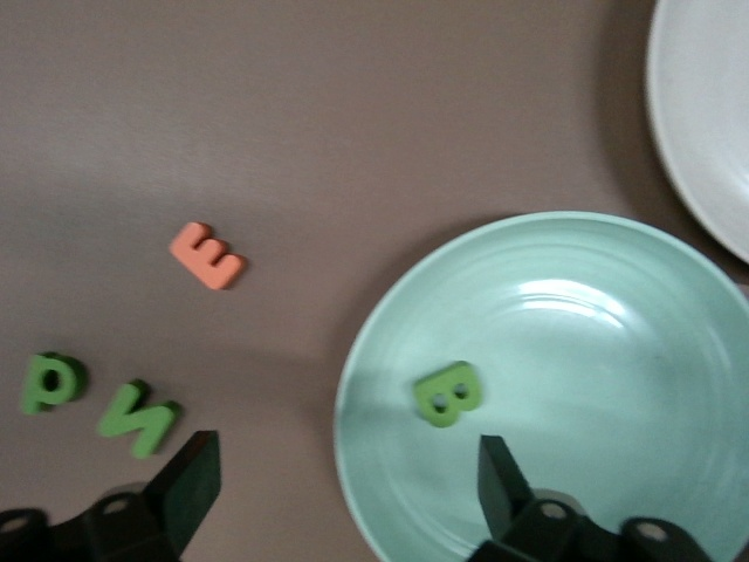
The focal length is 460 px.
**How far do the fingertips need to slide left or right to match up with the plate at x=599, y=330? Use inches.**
right 4.6 inches

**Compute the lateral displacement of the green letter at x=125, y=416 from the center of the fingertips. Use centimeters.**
left 11.8 centimeters

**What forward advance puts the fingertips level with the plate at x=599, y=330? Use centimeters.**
5.7 centimeters

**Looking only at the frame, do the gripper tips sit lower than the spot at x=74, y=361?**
yes

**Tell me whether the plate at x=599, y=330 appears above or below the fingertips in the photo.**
above

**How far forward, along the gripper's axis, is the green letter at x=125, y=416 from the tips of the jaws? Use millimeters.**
64 millimeters

